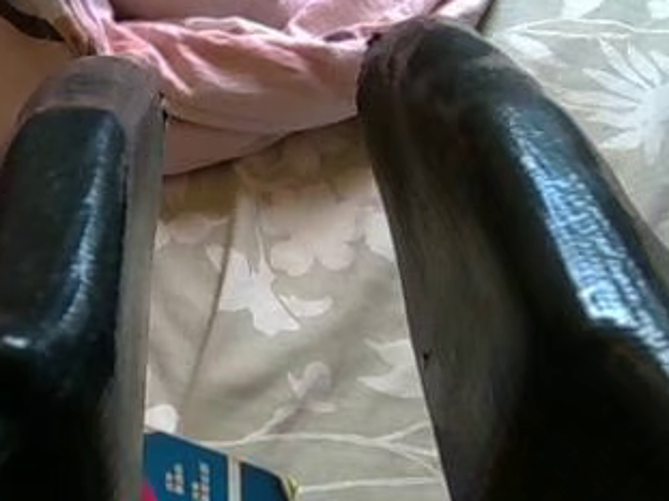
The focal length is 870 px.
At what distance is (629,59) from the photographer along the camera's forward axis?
1.650 feet

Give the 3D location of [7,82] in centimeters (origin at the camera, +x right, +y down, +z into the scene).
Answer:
(-15.9, -8.1, 40.5)

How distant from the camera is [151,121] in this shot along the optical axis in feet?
0.316

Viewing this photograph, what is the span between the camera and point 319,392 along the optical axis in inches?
15.22

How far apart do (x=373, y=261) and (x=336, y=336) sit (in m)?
0.044

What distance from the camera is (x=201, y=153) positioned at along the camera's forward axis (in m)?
0.423

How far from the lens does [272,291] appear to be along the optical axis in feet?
1.333

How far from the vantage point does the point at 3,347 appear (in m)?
0.071

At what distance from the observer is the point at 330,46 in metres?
0.417

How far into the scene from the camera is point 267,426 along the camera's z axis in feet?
1.229

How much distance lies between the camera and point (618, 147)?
47.2 cm

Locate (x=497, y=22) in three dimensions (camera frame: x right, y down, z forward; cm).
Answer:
(9.2, -13.1, 50.3)

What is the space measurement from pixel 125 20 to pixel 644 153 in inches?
10.96

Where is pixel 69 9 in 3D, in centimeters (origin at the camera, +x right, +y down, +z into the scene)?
(-12.4, -11.3, 39.4)

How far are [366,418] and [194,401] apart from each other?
2.97 inches
